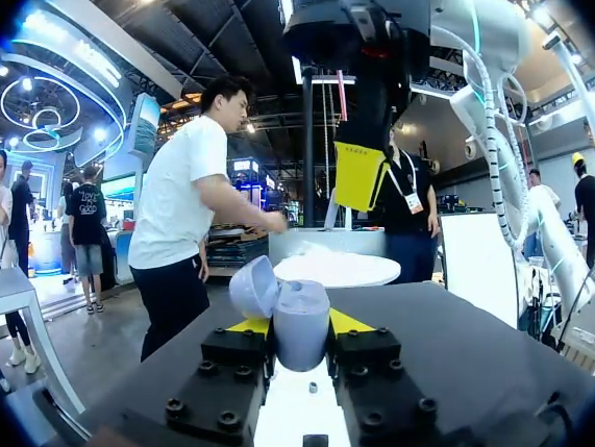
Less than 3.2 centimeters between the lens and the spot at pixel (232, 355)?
no
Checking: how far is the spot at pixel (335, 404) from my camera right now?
Roughly 18.0 centimeters from the viewpoint.
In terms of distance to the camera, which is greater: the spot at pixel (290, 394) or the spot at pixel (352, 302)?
That's the spot at pixel (352, 302).
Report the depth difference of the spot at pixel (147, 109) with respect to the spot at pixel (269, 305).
It's 235.1 centimeters farther away.
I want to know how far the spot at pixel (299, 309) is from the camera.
Close to 8.8 centimeters.
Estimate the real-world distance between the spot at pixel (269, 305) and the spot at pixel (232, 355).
It's about 3.2 centimeters.
